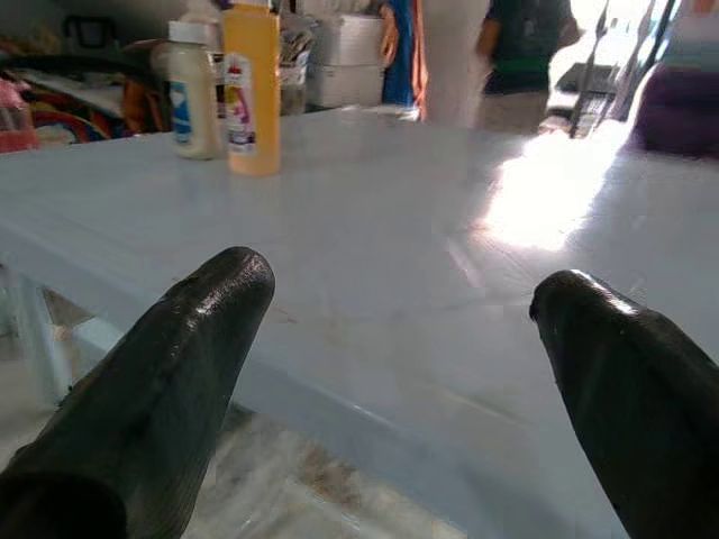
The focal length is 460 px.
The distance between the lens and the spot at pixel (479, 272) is 12.5 in.
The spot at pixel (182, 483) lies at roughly 2.6 in from the camera.
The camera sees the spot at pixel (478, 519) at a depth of 6.6 in.
